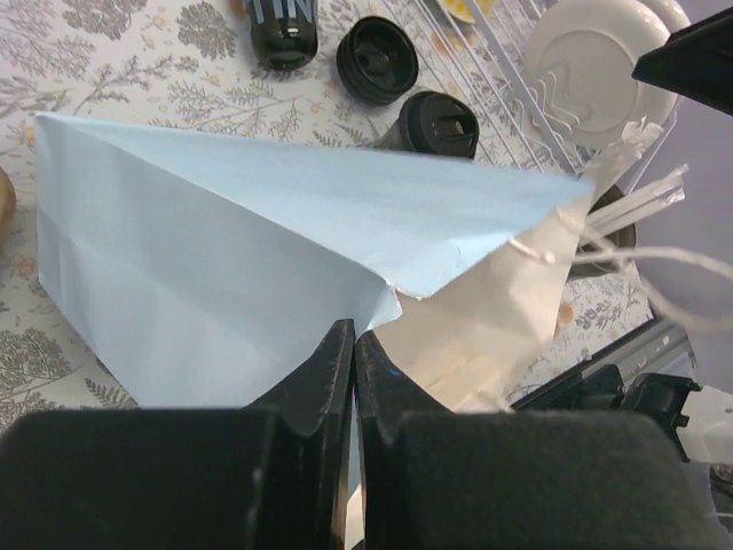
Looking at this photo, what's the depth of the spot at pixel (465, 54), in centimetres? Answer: I'd estimate 61.3 cm.
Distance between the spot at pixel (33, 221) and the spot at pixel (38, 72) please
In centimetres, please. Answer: Estimated: 13.1 cm.
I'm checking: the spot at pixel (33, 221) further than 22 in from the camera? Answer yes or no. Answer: No
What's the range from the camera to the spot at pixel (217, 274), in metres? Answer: 0.197 m or so.
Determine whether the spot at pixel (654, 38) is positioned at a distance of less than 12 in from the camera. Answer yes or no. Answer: No
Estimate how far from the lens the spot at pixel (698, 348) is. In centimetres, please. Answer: About 72.6 cm.
